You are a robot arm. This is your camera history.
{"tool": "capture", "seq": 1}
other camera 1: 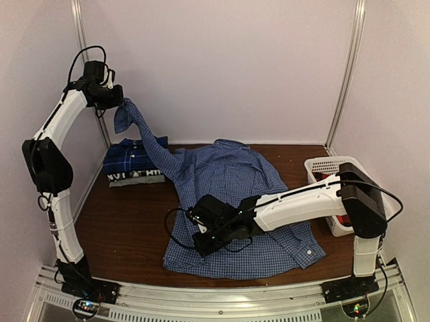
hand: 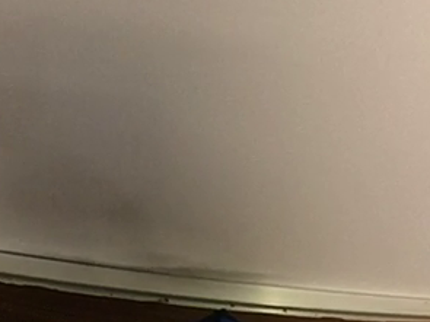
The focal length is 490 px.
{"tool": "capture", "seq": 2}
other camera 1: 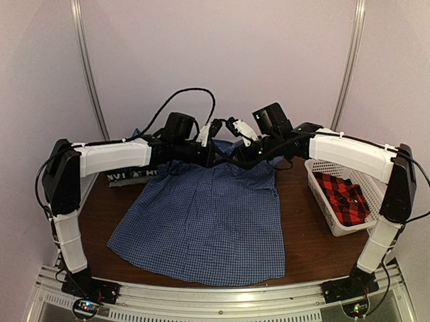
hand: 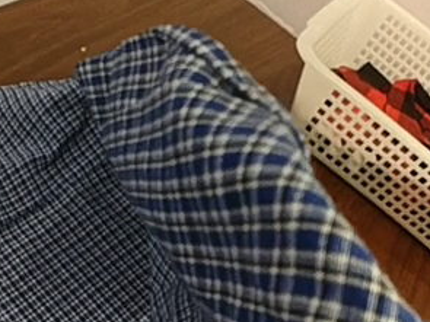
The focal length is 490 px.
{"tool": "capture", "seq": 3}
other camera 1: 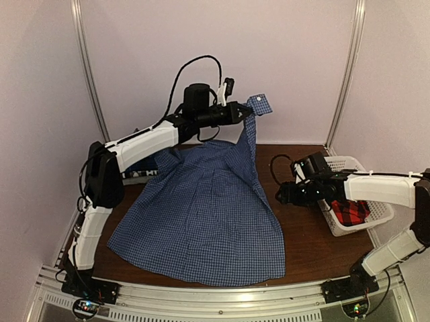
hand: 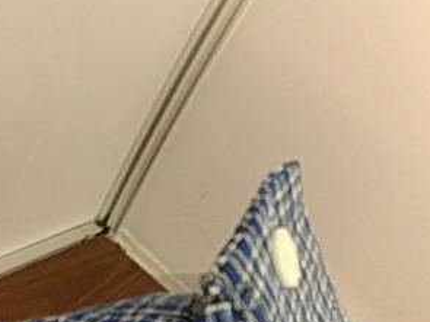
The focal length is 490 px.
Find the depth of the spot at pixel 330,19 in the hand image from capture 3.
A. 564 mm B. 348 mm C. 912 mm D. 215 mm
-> A
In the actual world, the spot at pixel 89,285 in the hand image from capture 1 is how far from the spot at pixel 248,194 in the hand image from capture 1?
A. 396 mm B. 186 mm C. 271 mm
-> B
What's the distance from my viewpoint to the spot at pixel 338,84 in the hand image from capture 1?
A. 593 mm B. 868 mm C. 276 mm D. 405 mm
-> C
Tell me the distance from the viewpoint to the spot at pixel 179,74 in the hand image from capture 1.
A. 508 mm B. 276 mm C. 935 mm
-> B
